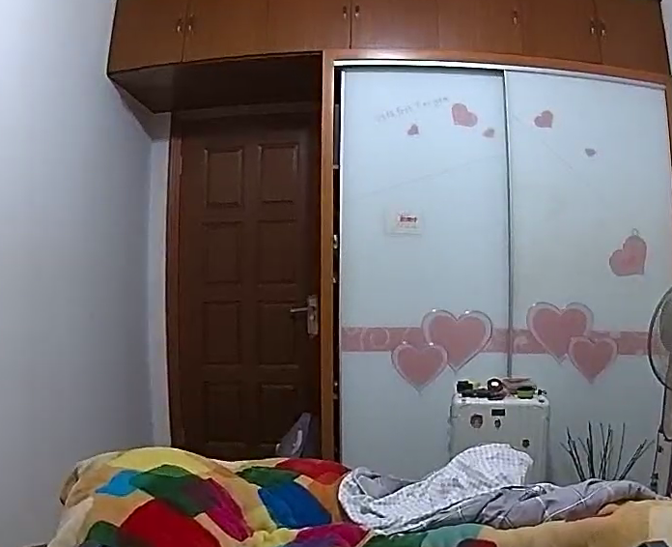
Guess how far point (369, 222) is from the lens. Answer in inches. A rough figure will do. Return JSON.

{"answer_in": 94}

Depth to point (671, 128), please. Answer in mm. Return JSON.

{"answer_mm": 2285}

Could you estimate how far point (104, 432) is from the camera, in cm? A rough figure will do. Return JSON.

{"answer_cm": 240}

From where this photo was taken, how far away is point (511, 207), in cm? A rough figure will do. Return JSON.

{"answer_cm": 234}

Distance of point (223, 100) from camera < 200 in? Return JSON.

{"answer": true}

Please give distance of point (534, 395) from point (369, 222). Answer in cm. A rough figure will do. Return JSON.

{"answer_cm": 94}

